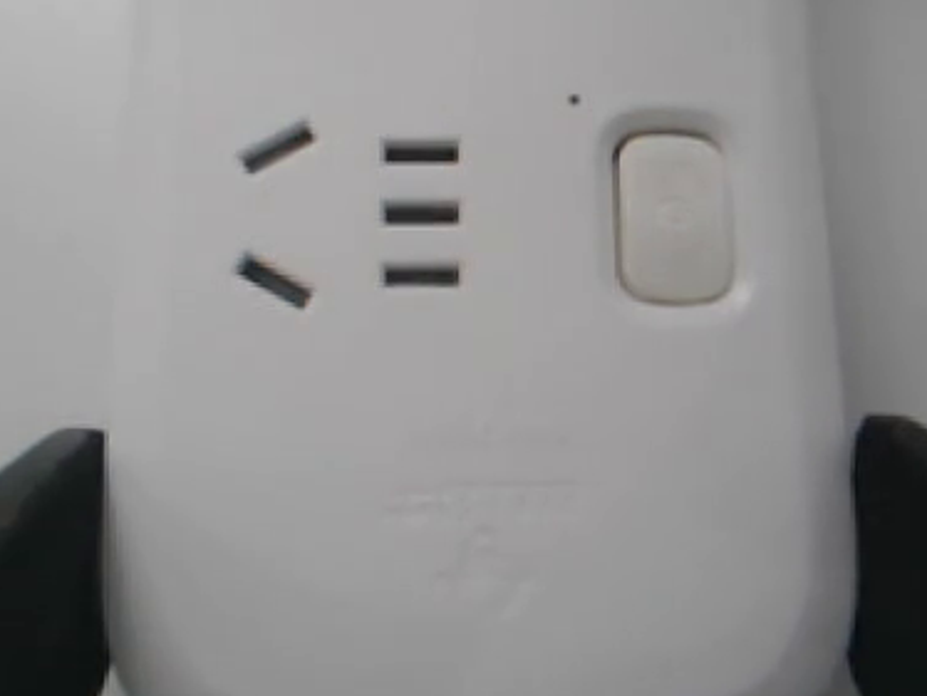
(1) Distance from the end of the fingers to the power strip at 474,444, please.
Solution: approximately 1.9 centimetres
